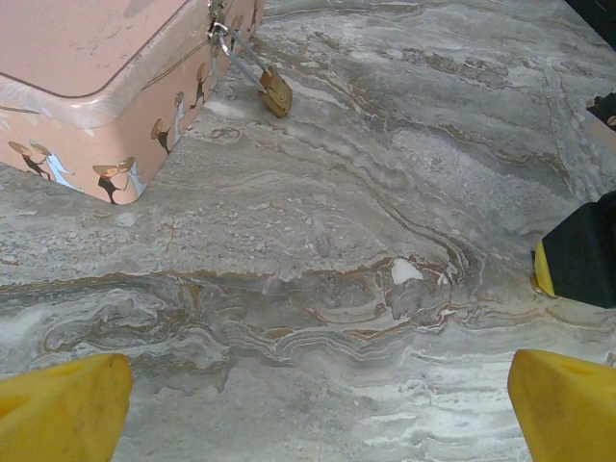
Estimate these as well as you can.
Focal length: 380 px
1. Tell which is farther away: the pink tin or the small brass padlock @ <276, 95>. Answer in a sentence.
Of the pink tin and the small brass padlock @ <276, 95>, the more remote from the camera is the small brass padlock.
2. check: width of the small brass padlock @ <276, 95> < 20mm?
No
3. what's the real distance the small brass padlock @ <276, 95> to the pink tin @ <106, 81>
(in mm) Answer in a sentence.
A string stretched from the small brass padlock @ <276, 95> to the pink tin @ <106, 81> would measure 134mm.
